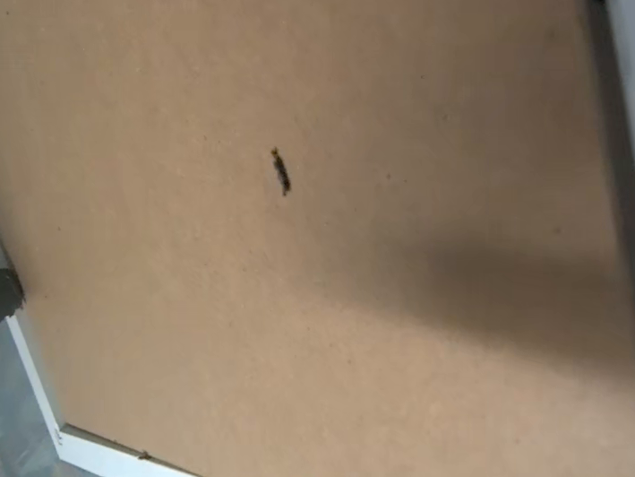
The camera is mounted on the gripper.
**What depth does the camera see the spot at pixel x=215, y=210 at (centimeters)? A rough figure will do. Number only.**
16

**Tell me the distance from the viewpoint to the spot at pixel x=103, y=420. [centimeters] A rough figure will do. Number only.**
30

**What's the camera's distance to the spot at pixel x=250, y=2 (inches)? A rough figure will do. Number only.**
5

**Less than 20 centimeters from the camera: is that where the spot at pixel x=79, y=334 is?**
no

